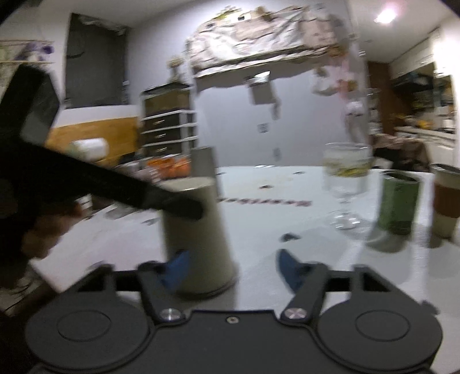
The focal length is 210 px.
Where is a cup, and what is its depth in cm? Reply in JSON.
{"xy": [195, 230], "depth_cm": 16.7}
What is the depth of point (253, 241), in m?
0.289
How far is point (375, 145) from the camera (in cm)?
104.5
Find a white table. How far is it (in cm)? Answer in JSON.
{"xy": [287, 230], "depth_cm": 30.9}
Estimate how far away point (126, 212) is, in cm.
43.0
